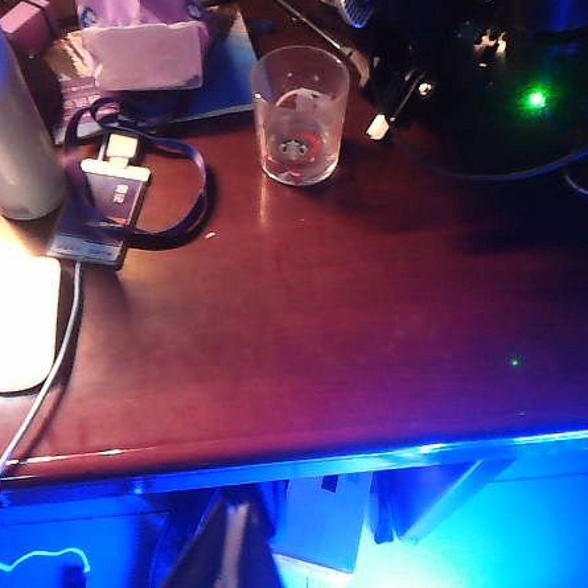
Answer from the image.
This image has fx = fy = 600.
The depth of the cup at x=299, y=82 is 51.2 cm.
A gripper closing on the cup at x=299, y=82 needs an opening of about 7.3 cm.
